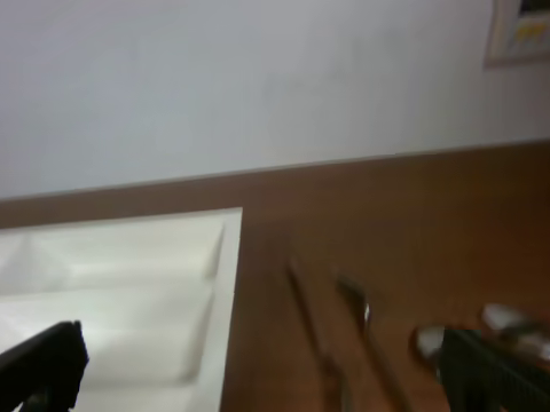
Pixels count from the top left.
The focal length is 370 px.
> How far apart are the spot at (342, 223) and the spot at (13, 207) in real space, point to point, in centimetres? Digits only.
53.9
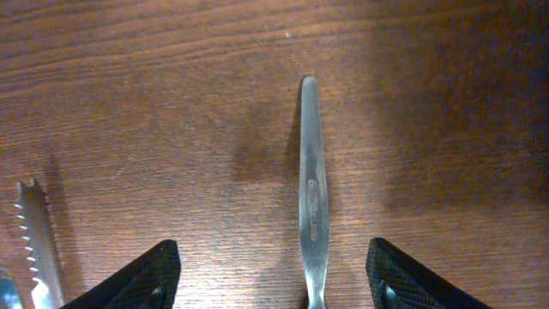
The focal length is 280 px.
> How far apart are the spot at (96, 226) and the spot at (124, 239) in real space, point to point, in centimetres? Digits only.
1.6
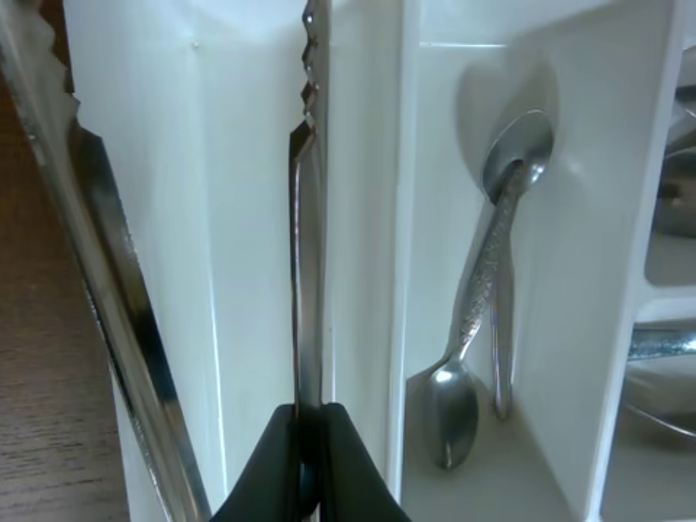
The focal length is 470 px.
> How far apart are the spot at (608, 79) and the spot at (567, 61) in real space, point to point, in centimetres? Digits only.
1.9
